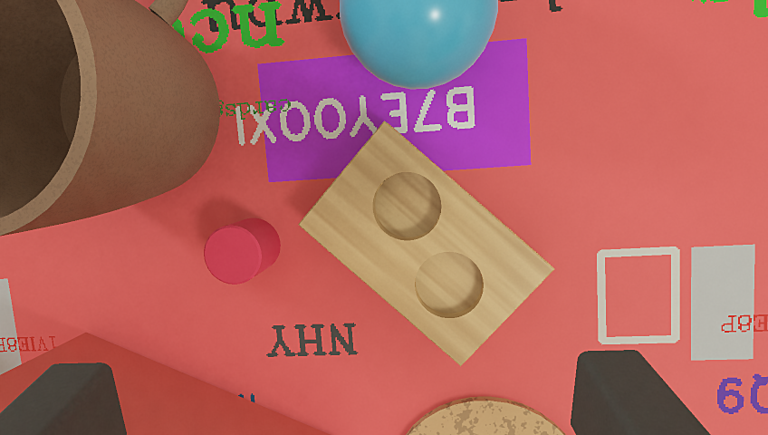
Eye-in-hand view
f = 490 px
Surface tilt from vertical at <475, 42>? About 26 degrees.
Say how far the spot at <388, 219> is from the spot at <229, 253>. About 66 mm.
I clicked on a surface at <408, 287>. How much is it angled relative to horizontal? About 0 degrees.
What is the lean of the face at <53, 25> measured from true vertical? About 7 degrees.
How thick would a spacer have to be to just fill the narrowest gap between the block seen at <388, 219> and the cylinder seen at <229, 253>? About 17 mm.
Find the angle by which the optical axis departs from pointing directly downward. About 9 degrees.
